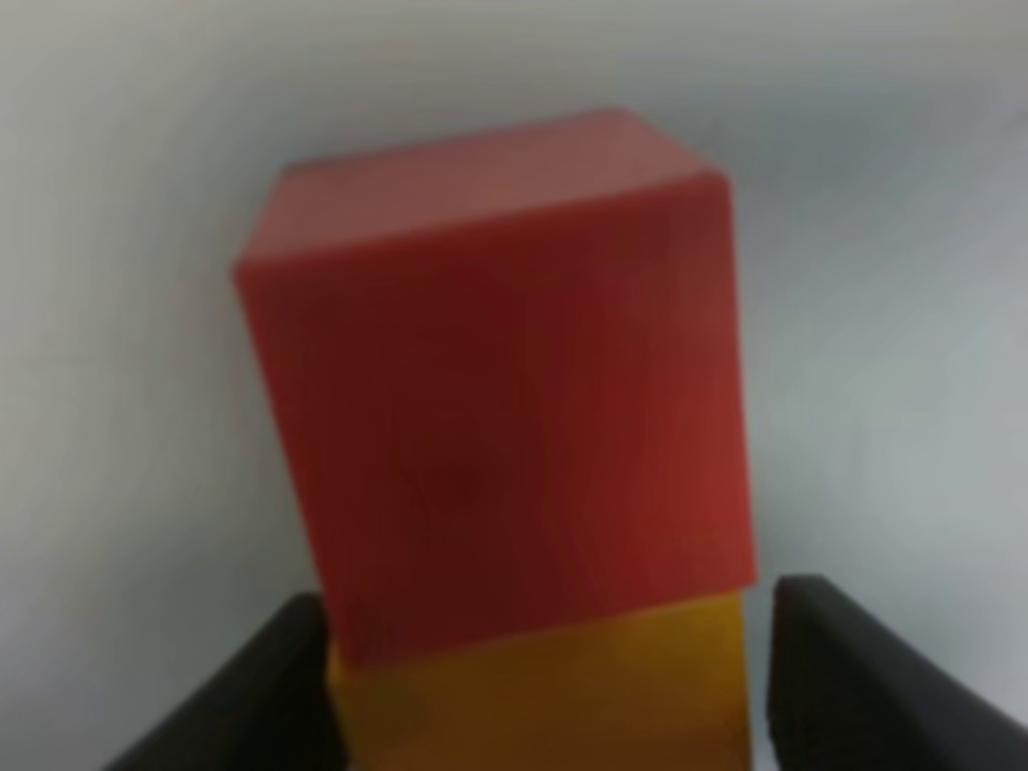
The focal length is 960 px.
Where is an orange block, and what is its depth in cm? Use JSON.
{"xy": [538, 683], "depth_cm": 10.4}
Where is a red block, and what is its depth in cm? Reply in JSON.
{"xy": [500, 387], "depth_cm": 8.6}
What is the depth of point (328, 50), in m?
0.104
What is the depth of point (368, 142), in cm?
10.9
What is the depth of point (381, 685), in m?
0.102
